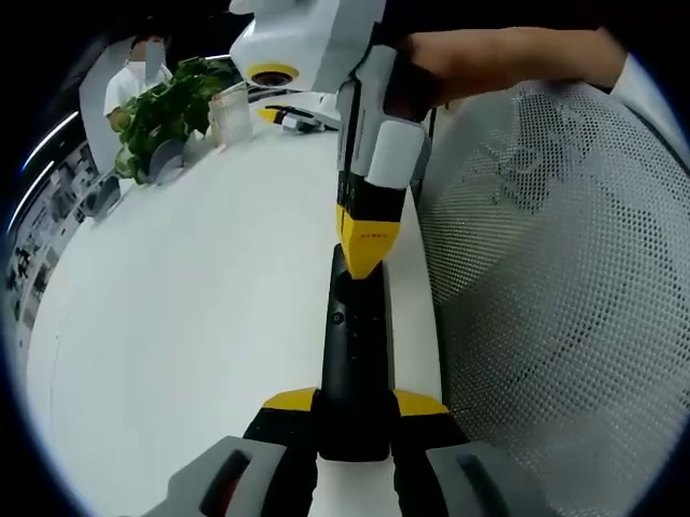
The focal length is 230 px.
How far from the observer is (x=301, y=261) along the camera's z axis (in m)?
0.185

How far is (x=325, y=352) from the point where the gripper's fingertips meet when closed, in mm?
19

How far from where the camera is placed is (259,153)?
1.125 ft

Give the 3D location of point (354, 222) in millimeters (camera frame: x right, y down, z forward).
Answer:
(-2, -27, 112)

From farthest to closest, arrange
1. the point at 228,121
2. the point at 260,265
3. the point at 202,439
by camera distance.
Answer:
the point at 228,121 > the point at 260,265 > the point at 202,439

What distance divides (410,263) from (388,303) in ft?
0.143

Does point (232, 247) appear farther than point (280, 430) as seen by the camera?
Yes

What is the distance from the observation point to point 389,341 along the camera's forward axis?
0.440ft

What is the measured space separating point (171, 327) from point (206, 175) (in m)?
0.301

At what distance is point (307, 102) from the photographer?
672 millimetres

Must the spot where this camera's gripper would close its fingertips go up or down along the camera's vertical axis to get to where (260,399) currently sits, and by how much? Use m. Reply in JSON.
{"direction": "down", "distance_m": 0.026}

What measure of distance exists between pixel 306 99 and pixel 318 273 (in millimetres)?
965

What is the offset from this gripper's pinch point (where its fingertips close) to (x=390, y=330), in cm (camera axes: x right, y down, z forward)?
(2.4, -1.6, 1.8)

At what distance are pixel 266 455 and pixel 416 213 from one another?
232 mm

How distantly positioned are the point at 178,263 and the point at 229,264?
0.073 meters

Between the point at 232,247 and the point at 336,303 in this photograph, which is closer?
the point at 336,303

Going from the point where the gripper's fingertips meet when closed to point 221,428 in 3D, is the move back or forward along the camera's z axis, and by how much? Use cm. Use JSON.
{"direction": "back", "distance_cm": 2.2}

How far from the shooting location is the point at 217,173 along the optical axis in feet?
1.009

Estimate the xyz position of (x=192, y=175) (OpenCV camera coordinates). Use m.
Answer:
(-0.320, -0.196, 0.324)

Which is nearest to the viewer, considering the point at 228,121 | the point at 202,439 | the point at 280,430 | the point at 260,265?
the point at 280,430

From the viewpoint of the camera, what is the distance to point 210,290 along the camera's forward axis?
0.167m

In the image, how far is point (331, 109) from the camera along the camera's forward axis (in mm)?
345

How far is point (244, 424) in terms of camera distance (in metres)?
0.106

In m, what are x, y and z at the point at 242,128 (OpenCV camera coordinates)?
(-0.251, -0.322, 0.373)

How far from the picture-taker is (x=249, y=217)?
0.736 feet

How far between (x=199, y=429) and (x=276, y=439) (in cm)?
9.7

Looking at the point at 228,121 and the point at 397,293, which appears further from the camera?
the point at 228,121
